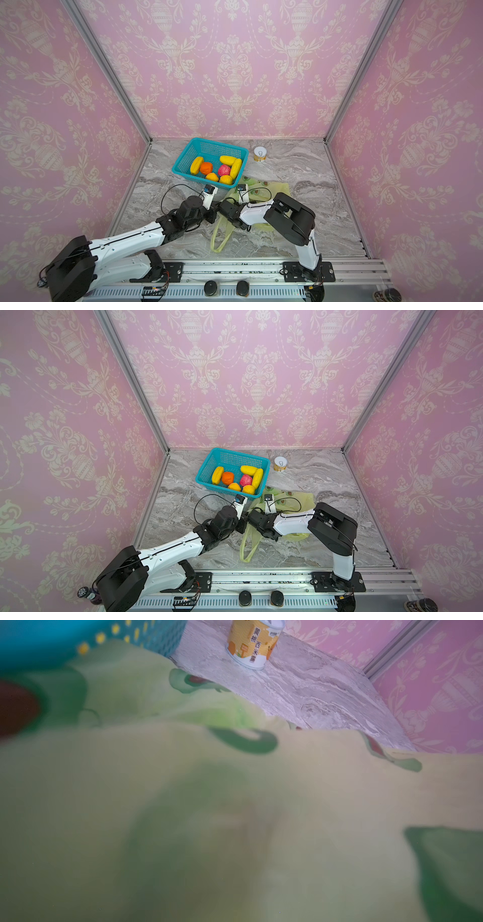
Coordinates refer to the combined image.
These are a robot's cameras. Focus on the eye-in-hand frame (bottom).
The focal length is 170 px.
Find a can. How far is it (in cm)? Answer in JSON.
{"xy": [252, 643], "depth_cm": 24.5}
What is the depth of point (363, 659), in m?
0.529
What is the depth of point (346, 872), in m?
0.078
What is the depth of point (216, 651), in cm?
25.9
